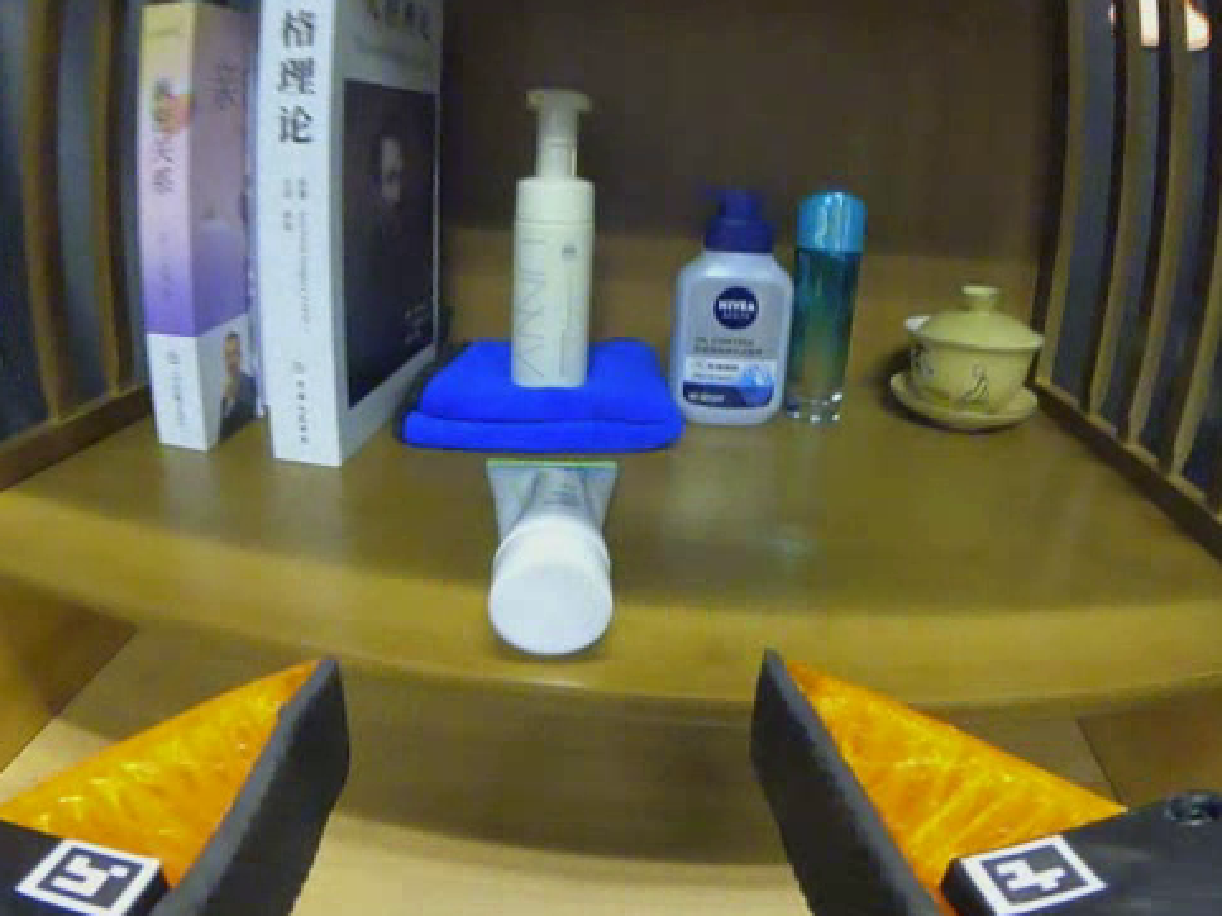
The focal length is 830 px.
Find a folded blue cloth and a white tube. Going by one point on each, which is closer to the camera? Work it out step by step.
Folded blue cloth: at (540, 398), depth: about 40.1 cm
White tube: at (550, 557), depth: about 22.7 cm
Comparison: 22.7 < 40.1
Closer to the camera: white tube
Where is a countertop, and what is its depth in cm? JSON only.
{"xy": [874, 570], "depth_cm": 28.5}
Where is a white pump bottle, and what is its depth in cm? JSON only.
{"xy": [552, 254], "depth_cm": 43.9}
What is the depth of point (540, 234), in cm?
43.8
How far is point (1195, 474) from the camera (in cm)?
30.4
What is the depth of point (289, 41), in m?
0.320
